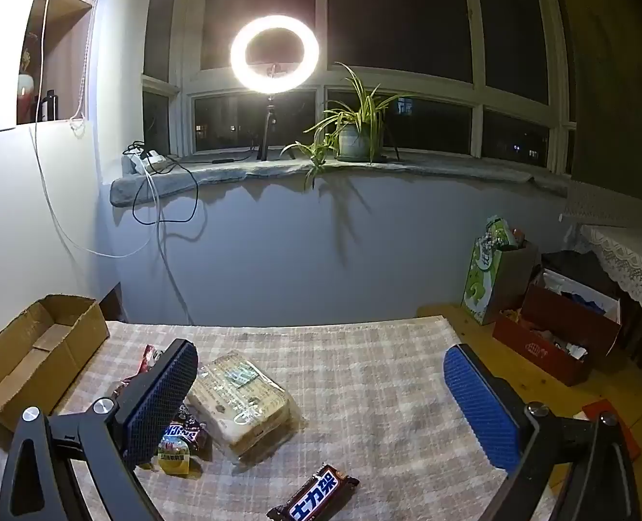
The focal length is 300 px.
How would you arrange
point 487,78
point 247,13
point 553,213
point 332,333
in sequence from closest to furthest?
1. point 332,333
2. point 553,213
3. point 247,13
4. point 487,78

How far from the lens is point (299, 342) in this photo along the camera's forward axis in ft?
1.34

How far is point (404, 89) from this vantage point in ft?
4.43

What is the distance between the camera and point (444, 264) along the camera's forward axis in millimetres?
873

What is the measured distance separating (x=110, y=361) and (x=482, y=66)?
2027 millimetres

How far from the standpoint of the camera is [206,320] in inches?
34.84

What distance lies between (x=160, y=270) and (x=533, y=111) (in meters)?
2.19

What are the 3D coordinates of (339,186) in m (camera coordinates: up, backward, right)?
(0.193, -0.765, 0.048)

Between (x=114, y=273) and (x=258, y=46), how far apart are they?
859 millimetres

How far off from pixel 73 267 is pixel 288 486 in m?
0.74

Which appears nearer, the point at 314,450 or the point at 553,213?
the point at 314,450

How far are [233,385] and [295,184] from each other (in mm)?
572

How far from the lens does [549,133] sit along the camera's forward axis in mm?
1456

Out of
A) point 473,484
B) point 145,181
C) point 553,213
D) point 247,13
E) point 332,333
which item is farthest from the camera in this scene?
point 247,13

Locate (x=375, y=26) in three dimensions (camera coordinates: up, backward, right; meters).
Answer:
(1.242, -1.203, 0.296)

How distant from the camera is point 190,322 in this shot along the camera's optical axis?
88.5 centimetres

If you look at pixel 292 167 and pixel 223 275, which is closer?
pixel 292 167

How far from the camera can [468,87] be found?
1.34 metres

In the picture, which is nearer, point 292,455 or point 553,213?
point 292,455

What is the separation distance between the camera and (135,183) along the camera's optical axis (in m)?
0.70

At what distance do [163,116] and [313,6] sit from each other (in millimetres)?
958

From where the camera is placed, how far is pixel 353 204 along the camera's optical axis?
2.578ft

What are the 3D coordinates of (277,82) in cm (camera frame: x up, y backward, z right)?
(53.7, -77.7, -13.1)
